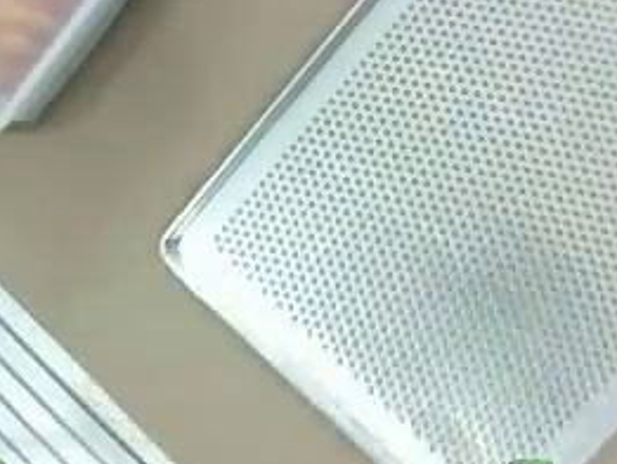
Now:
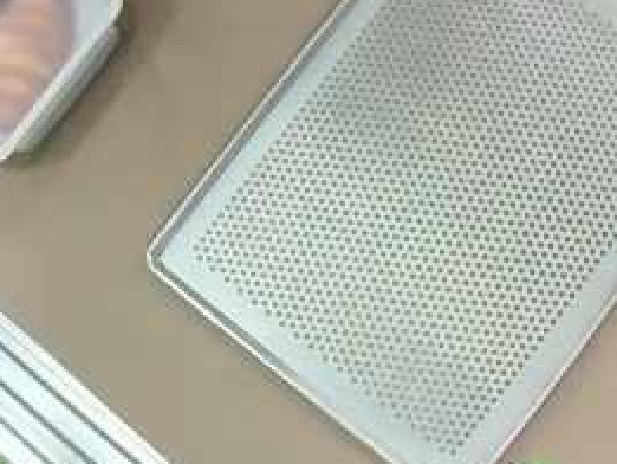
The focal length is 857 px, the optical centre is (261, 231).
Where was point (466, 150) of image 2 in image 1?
[539, 145]
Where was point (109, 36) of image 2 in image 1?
out of view
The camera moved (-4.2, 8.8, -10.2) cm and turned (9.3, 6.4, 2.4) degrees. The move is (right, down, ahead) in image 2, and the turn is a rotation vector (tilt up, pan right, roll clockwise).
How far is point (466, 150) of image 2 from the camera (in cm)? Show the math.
In image 1: (539, 145)
Lens distortion: too large to triangulate
Depth by eye: about 64.2 cm
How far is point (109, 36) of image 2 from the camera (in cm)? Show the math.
In image 1: out of view, so can't triangulate
Depth by eye: about 67.2 cm
